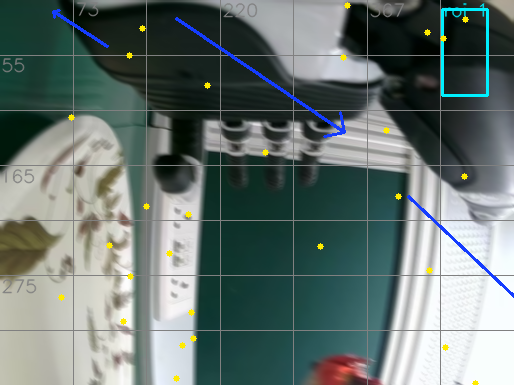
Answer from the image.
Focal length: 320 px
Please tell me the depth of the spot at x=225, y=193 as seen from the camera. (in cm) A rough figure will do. 53
